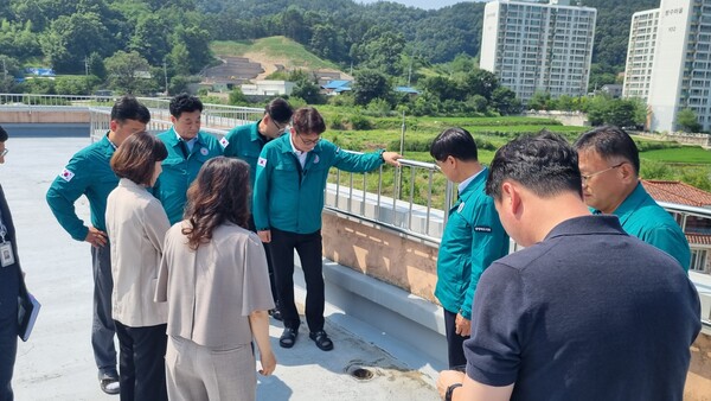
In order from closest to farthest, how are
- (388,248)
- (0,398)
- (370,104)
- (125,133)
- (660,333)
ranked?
1. (660,333)
2. (0,398)
3. (125,133)
4. (388,248)
5. (370,104)

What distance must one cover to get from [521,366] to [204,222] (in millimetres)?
1180

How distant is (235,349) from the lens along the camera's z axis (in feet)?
6.21

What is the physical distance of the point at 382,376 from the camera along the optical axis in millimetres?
3062

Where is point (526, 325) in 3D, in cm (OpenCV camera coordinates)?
(30, 22, 95)

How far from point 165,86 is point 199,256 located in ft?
225

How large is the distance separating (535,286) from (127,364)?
202 centimetres

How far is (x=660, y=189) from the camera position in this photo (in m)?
20.2

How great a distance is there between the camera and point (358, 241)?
3.80 metres

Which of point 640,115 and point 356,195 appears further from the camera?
point 640,115

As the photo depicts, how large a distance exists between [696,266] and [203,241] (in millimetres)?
3491

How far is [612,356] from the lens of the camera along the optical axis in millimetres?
956

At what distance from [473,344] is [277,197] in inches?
98.0

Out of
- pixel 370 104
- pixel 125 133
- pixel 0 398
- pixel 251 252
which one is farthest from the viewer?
pixel 370 104

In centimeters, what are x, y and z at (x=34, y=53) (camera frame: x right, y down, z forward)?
(-4251, -1941, 7288)

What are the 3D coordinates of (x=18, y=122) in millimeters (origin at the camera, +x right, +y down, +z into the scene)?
(-7837, -1804, 12773)

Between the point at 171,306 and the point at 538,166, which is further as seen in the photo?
the point at 171,306

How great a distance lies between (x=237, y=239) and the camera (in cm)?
183

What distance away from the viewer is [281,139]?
11.0ft

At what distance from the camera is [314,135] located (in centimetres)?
321

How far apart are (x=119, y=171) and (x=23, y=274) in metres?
0.63

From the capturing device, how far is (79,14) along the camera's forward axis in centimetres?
7631

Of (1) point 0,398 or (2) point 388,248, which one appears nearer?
(1) point 0,398
